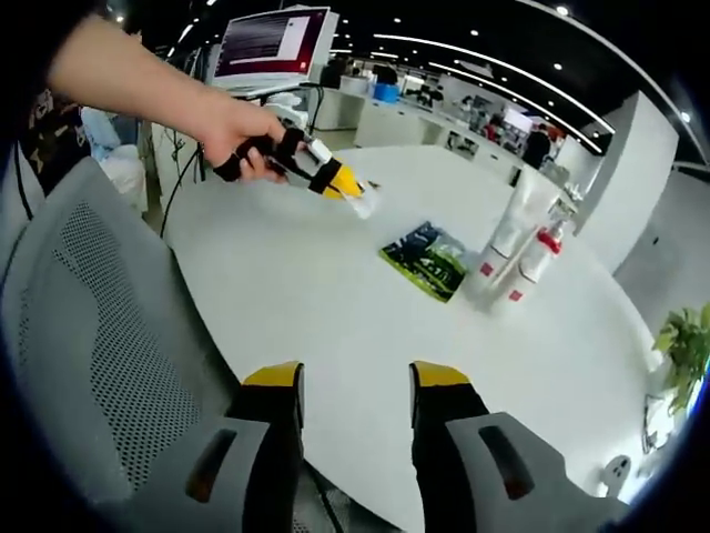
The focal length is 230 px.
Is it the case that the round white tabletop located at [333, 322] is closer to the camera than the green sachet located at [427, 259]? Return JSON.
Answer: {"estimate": true}
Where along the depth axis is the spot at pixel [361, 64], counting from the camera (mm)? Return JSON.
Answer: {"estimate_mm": 3752}
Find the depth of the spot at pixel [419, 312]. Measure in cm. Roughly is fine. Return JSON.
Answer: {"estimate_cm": 27}
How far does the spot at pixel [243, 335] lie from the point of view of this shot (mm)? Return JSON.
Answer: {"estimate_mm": 198}
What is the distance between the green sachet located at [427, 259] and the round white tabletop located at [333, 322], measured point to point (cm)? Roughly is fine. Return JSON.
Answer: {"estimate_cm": 17}
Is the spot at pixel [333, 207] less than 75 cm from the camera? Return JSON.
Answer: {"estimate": true}
